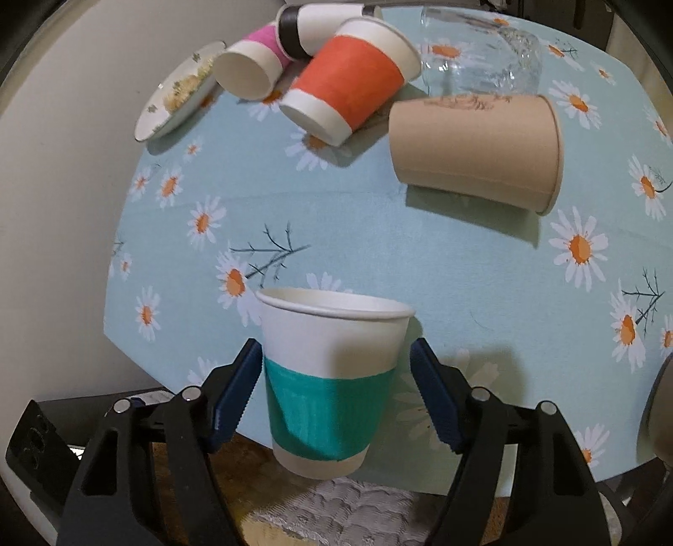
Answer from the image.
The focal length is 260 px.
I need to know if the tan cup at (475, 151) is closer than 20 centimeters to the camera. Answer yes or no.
Yes.
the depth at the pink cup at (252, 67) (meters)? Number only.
0.171
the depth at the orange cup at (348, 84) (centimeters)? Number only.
12.7
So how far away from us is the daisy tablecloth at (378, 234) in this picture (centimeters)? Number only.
15.8
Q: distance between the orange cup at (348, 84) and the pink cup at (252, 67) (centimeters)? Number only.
12.2
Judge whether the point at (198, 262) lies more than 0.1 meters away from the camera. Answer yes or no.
Yes.
